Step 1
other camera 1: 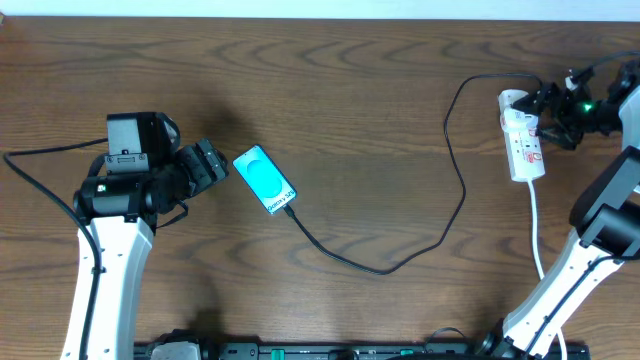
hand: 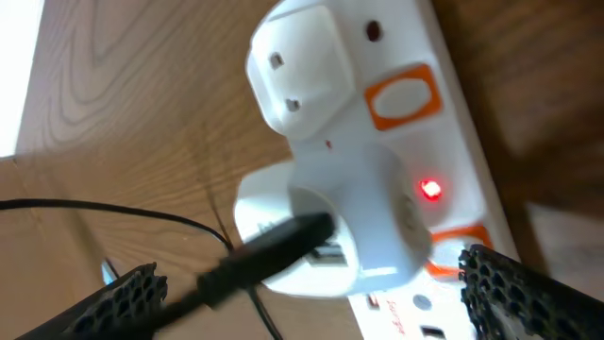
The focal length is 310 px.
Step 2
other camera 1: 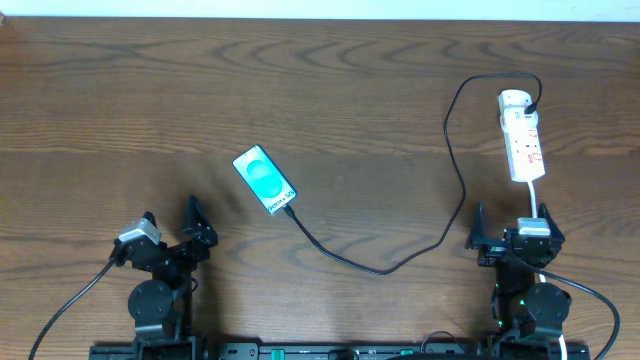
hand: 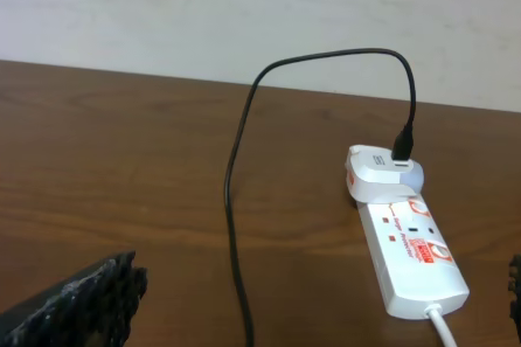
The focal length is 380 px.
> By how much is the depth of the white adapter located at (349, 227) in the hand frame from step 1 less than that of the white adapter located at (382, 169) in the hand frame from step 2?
0.255 m
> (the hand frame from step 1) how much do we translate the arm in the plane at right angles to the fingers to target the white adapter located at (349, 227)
Right 0.014 m, up 0.023 m
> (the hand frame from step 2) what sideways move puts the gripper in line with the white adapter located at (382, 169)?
Right 0.056 m
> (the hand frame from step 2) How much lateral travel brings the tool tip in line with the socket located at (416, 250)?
Right 0.077 m
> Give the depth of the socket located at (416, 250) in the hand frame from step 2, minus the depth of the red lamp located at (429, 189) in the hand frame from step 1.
0.201 m
